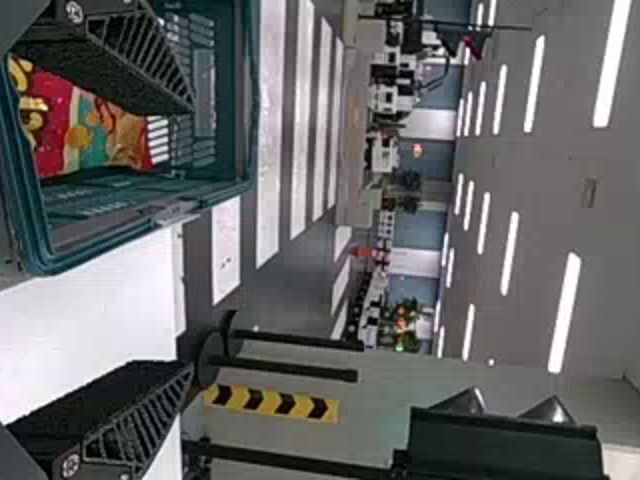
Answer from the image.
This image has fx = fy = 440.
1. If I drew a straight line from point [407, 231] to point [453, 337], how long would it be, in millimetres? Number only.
4248
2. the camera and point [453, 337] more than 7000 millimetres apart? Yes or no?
Yes.
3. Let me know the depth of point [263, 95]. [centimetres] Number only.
305.0
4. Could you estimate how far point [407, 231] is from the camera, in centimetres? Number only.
1353.5
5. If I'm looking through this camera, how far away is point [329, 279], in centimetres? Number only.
661.7
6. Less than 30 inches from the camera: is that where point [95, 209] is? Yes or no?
Yes.
